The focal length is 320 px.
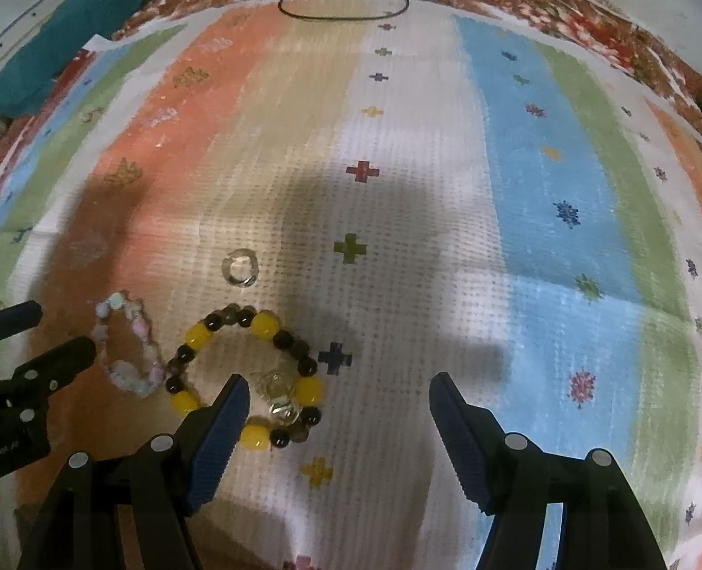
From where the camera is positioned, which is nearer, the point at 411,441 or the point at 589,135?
the point at 411,441

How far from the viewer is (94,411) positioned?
134mm

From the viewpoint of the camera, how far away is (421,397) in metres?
0.14

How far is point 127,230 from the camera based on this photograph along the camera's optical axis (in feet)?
0.58

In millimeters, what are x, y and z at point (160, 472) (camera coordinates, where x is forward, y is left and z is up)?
(56, 46, -45)

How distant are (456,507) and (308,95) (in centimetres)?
28.9

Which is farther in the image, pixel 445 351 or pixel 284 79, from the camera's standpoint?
pixel 284 79

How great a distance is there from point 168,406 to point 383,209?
16.1cm

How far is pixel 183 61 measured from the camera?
25.6cm

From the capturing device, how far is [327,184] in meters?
0.18

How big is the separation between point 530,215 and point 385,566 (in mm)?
216

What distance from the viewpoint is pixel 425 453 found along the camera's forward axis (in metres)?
0.13

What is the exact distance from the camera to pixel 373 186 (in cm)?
18.2

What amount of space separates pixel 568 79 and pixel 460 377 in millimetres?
385

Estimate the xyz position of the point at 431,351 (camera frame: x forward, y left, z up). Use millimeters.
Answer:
(147, -39, -32)

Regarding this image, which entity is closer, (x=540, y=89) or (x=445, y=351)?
(x=445, y=351)

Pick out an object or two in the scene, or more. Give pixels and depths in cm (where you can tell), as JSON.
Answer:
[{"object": "striped cloth", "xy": [525, 171], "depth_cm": 19.0}, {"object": "pale pink-and-white bead bracelet", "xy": [131, 349]}, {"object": "small silver ring", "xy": [239, 270]}, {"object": "small clear ring charm", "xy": [279, 395]}, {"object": "yellow-and-dark bead bracelet", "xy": [247, 372]}]

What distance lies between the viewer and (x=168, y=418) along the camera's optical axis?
0.449 ft
